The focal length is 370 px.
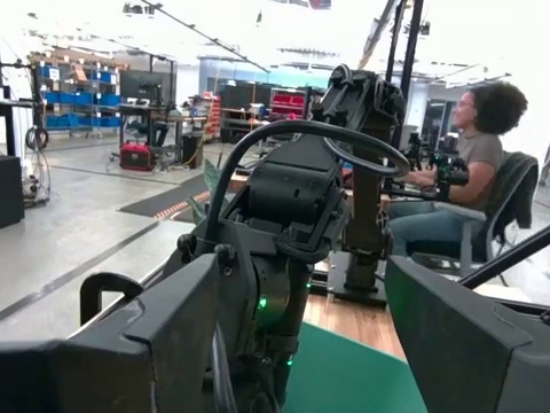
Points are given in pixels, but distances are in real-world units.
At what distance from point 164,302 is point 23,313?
2373 mm

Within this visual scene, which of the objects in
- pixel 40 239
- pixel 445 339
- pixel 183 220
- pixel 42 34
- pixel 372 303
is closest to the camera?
pixel 445 339

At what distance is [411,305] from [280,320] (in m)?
0.146

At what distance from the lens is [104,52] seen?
5.227 m

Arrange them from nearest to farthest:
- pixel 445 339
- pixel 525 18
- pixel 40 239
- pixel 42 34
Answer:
pixel 445 339 < pixel 40 239 < pixel 525 18 < pixel 42 34

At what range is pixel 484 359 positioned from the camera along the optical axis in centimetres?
6.4

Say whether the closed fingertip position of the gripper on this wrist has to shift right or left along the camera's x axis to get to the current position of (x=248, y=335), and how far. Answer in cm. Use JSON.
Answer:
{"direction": "left", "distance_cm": 2.6}

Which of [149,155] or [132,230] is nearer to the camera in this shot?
[132,230]

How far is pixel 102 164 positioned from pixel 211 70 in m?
2.045

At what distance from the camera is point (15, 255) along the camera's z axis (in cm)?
260.7

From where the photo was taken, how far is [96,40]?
515.5 centimetres

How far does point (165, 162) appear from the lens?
5.311m

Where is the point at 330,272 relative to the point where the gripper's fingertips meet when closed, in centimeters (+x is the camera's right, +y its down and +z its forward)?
(10.1, 11.3, 63.8)

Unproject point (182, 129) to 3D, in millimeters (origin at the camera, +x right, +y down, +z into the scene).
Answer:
(-1340, -1125, 5416)

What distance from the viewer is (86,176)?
4.894 meters

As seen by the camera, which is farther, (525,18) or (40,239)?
(525,18)

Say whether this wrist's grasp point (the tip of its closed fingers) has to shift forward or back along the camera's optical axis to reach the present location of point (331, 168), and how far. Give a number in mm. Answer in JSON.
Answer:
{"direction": "forward", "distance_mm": 165}

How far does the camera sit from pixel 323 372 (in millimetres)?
353

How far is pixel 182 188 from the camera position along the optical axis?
4675mm

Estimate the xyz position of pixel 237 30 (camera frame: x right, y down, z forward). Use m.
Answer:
(-0.500, -2.368, 4.998)

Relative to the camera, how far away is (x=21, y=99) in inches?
147.61

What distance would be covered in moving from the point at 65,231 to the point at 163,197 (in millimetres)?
1294

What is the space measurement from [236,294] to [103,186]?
4789mm

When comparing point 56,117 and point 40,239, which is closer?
point 40,239

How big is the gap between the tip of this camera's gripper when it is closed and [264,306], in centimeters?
10.8

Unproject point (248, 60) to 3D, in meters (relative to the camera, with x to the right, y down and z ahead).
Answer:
(-0.365, -1.991, 5.066)

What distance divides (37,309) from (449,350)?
2425mm
